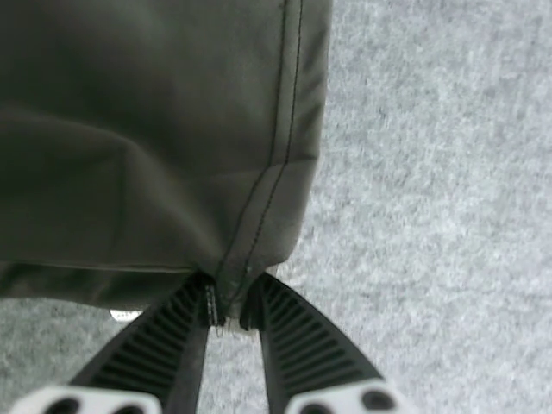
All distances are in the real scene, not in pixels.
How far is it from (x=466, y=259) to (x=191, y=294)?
141 mm

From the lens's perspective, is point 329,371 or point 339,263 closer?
point 329,371

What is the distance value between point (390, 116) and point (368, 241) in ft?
0.198

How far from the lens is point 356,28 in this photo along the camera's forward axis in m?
0.173

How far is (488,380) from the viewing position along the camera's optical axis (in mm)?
204

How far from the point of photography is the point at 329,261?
0.193 metres

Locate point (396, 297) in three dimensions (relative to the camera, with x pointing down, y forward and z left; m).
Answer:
(0.045, 0.196, -0.057)

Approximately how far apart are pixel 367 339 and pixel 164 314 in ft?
0.429

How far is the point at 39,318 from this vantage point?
20.0 cm

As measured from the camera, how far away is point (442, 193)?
18.6cm

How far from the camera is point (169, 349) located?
3.57 inches

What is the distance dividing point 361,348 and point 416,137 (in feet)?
0.359

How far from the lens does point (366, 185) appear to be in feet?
0.610

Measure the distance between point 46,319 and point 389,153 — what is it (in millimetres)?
191

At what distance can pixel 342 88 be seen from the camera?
178 millimetres

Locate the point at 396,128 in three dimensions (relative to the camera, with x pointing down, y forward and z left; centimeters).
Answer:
(-3.7, 18.1, -5.3)

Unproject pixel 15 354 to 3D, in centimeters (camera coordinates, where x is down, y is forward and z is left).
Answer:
(7.7, 20.4, 14.0)

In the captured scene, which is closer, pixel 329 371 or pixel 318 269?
pixel 329 371

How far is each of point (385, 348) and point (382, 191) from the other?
8.2cm

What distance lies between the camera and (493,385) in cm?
20.5
